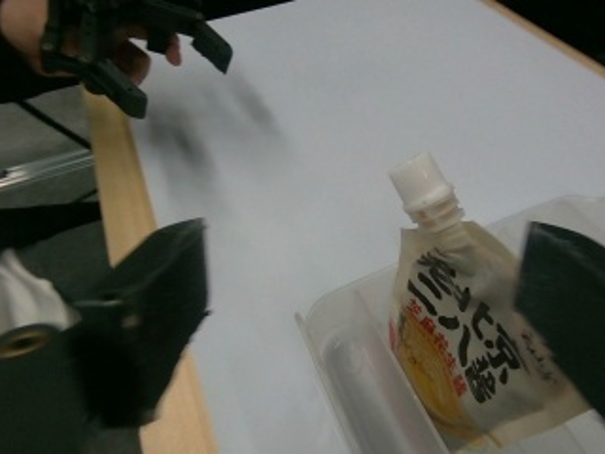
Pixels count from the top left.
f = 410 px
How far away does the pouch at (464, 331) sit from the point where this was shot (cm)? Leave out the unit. 15.8
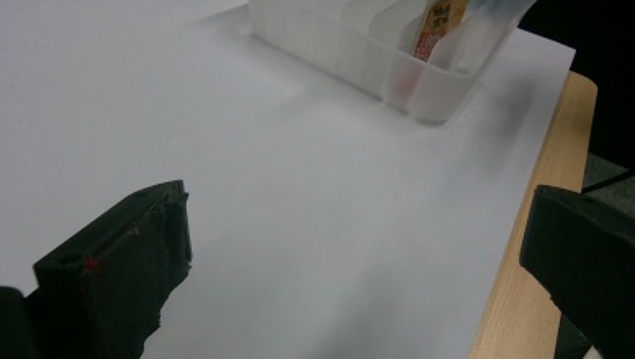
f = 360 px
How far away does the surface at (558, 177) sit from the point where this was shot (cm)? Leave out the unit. 30.4
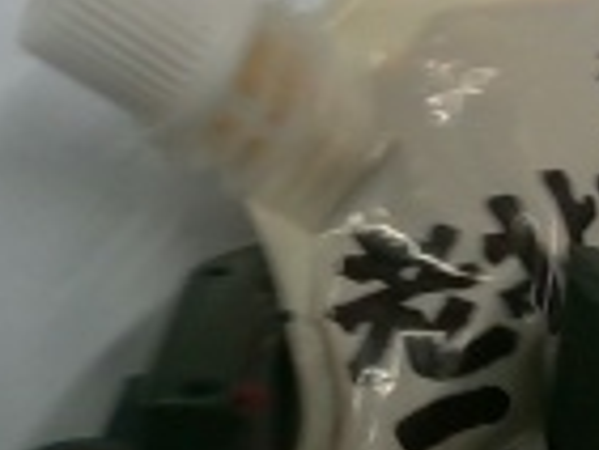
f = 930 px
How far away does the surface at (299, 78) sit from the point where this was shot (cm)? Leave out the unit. 9.3
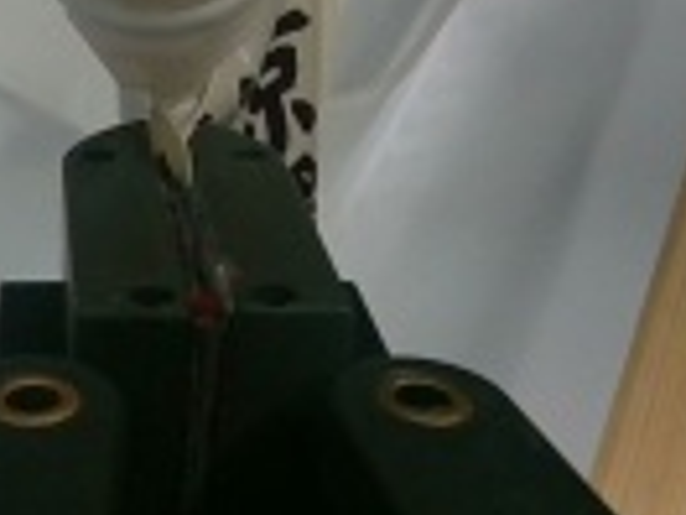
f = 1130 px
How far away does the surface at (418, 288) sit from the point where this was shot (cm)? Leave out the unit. 27.1
